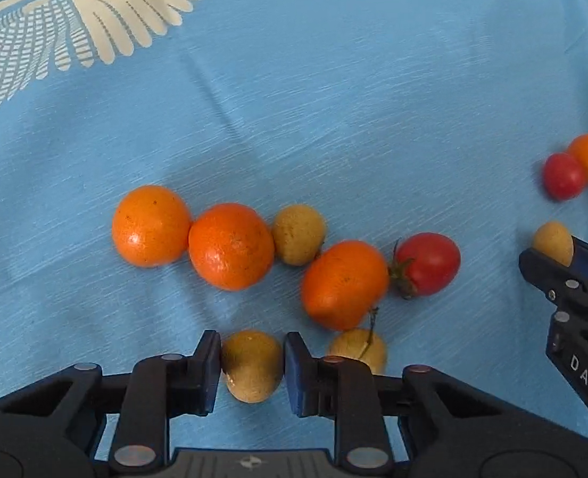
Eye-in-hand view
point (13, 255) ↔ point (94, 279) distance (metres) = 0.049
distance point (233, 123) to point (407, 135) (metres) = 0.096
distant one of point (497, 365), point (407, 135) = point (407, 135)
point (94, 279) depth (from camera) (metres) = 0.163
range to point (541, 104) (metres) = 0.241
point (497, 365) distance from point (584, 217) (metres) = 0.125
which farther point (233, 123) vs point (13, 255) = point (233, 123)
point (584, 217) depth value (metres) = 0.207
